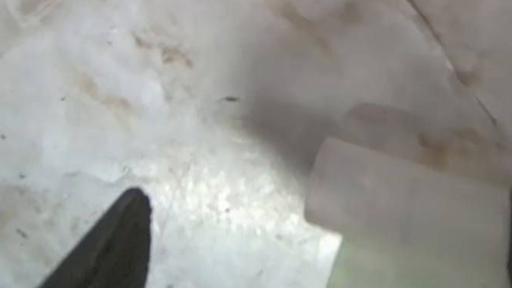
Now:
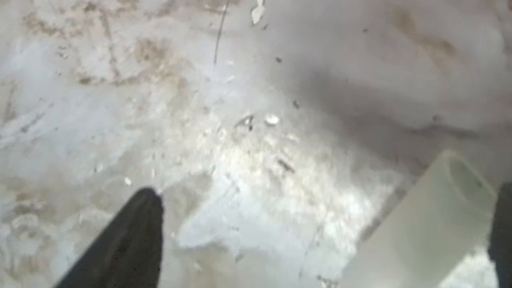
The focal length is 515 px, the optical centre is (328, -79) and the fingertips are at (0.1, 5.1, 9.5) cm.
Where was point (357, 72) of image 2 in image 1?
[62, 138]
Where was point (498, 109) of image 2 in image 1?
[169, 153]
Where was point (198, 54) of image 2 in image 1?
out of view
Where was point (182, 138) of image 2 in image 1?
out of view
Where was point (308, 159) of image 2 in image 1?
[38, 224]
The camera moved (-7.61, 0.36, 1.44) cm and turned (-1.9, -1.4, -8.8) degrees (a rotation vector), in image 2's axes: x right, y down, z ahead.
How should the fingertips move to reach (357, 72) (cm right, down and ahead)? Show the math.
Match in image 1: (62, 138)
Lens distortion: small
With the camera's turn undone = (62, 138) rotated by (1.9, 1.4, 8.8) degrees = (53, 75)
Disparity in x = 53 - 357 = -304 px
Pixels from centre = 53 - 328 = -275 px
Depth = (focal length * move right - pixels from centre * move ahead) / disparity = (515 * (-7.61) - (-275) * 1.44) / (-304) = (-3919.15 - (-396)) / (-304) = -3523.15 / (-304) = 11.6 cm
Right of the camera ~ 0.6 cm
Down from the camera ~ 3.2 cm
Offset = (right, down, depth) - fingertips = (0.6, 3.2, 11.6) - (0.1, 5.1, 9.5) = (0.5, -1.9, 2.1) cm
If I closed now, would that point be between the fingertips? no
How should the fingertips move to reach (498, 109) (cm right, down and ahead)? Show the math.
Match in image 1: (169, 153)
Lens distortion: small
With the camera's turn undone = (169, 153) rotated by (1.9, 1.4, 8.8) degrees = (153, 106)
Disparity in x = 153 - 498 = -345 px
Pixels from centre = 153 - 328 = -175 px
Depth = (focal length * move right - pixels from centre * move ahead) / disparity = (515 * (-7.61) - (-175) * 1.44) / (-345) = (-3919.15 - (-252)) / (-345) = -3667.15 / (-345) = 10.6 cm
Right of the camera ~ 3.5 cm
Down from the camera ~ 3.6 cm
Offset = (right, down, depth) - fingertips = (3.5, 3.6, 10.6) - (0.1, 5.1, 9.5) = (3.4, -1.5, 1.1) cm
If I closed now, would that point be between the fingertips? no
